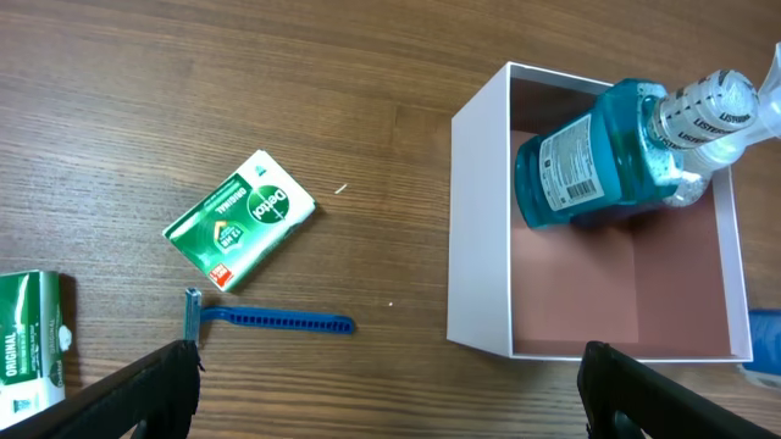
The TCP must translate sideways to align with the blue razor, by 8.4cm left.
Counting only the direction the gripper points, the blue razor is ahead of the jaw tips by 14.9cm.
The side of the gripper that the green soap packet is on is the left.
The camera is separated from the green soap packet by 26.4cm.
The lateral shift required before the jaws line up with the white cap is 15.6cm right.
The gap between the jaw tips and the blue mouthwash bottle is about 22.0cm.
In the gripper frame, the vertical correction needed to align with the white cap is 4.0cm up.
